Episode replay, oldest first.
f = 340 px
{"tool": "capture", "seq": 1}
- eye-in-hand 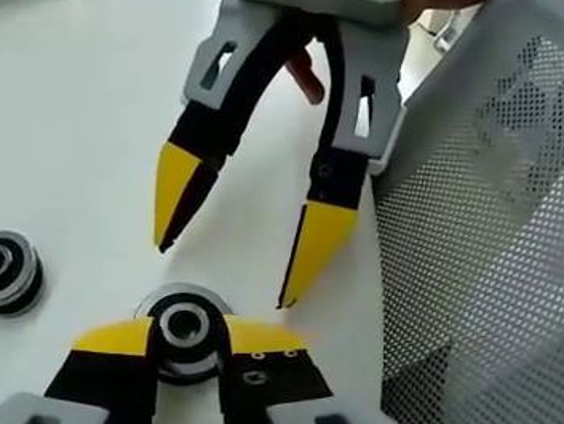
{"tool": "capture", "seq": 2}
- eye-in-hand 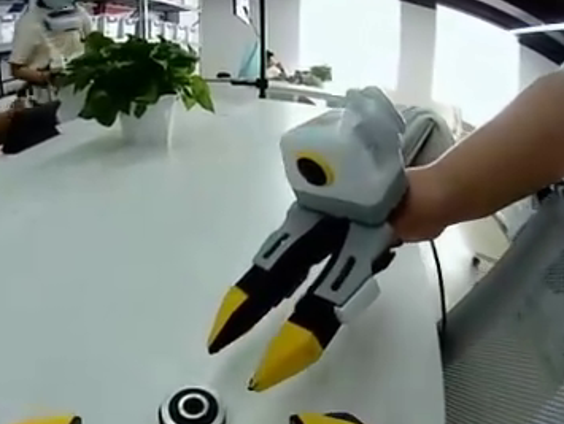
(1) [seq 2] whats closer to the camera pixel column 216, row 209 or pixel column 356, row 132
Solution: pixel column 356, row 132
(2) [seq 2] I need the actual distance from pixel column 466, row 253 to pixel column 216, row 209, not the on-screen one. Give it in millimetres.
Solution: about 2187 millimetres
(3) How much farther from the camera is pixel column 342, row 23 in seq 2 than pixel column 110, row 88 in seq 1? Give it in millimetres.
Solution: 4505 millimetres
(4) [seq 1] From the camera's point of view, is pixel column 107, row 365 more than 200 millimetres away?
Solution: no
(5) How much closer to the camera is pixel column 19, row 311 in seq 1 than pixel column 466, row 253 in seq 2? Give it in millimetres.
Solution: 2007 millimetres
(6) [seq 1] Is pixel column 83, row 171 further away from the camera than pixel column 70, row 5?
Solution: no
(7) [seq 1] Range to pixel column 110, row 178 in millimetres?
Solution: about 186 millimetres
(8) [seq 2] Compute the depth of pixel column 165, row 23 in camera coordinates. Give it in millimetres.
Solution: about 3478 millimetres
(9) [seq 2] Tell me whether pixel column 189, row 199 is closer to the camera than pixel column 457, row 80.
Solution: yes
